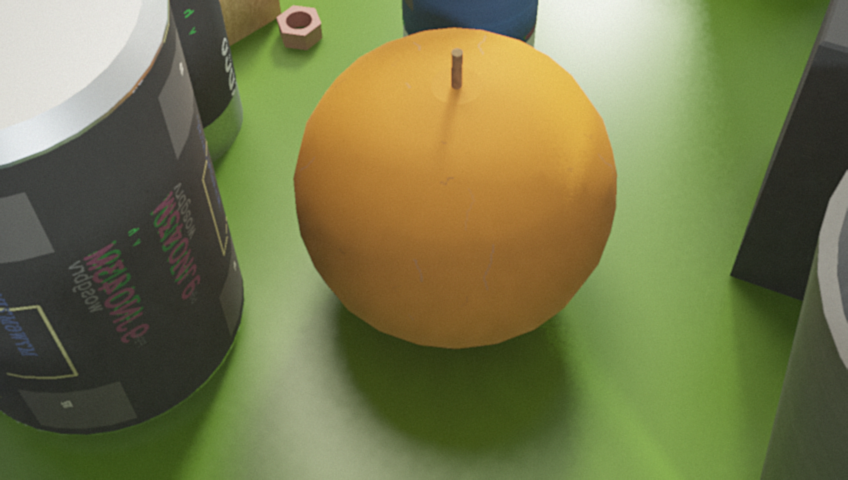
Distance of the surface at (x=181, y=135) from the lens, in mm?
223 mm
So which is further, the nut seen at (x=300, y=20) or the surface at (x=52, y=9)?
the nut seen at (x=300, y=20)
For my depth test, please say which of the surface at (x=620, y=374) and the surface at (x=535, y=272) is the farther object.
the surface at (x=620, y=374)
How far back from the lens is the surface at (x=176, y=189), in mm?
227 mm
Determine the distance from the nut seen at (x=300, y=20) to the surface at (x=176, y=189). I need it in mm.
145 mm
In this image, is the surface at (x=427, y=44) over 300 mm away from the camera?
no
